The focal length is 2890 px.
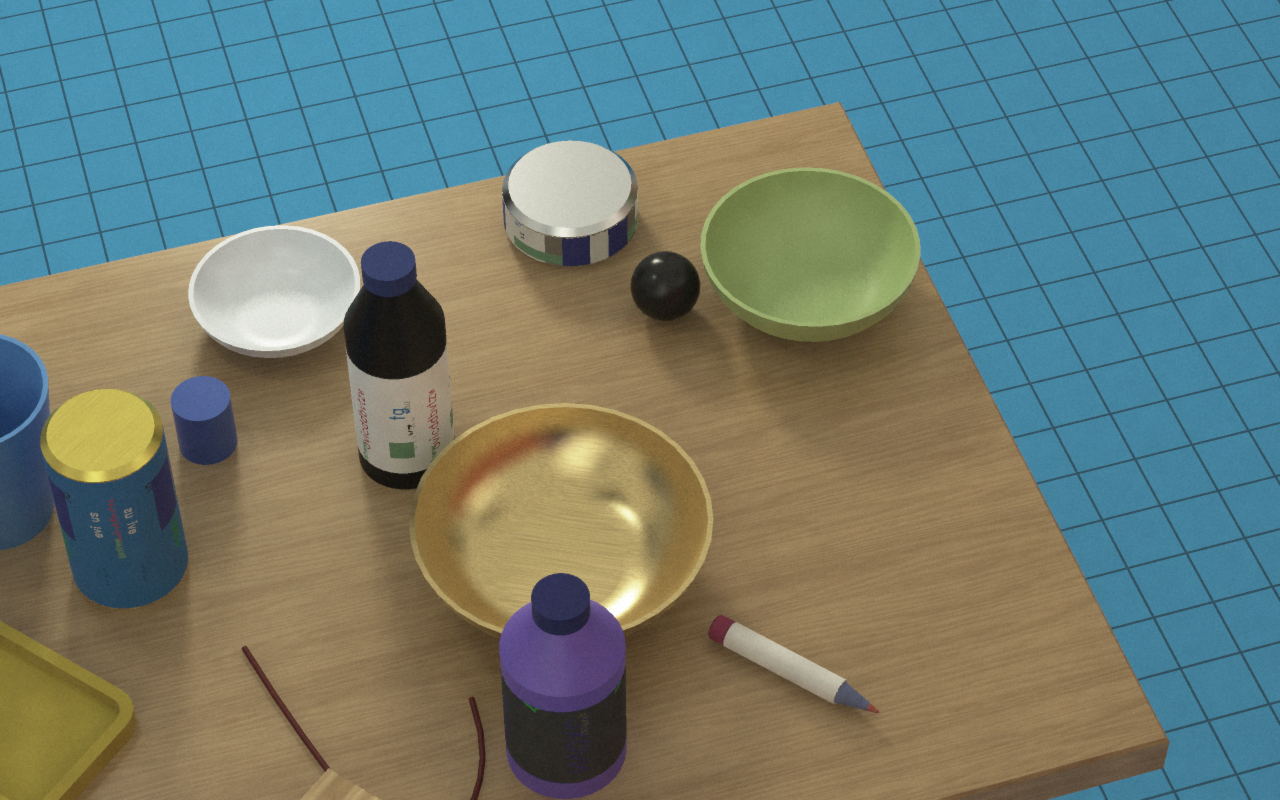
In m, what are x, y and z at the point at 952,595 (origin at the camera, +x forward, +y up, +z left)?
(1.637, -0.111, -0.177)

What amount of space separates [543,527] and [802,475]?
157 mm

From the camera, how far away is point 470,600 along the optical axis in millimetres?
1618

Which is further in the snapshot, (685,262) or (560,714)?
(685,262)

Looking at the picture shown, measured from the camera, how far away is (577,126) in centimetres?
276.0

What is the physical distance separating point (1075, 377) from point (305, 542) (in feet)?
3.490

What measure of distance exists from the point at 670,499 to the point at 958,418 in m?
0.192

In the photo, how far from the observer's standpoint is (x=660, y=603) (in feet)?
5.270

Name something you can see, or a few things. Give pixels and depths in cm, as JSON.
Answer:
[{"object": "bottle", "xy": [564, 690], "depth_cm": 147.6}, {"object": "bowl", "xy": [561, 514], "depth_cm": 167.1}]

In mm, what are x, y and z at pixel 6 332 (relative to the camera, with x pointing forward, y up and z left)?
(1770, 41, 389)

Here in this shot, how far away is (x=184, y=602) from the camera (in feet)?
5.366

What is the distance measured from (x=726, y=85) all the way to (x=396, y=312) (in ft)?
4.106

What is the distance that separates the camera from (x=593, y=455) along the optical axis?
167.7 centimetres

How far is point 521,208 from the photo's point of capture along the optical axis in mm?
1789

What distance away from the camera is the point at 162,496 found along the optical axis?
158.0 cm

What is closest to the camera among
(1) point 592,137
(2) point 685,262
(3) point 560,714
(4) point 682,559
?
(3) point 560,714

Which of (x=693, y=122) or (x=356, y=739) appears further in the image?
(x=693, y=122)

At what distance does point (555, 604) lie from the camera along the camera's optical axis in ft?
4.800
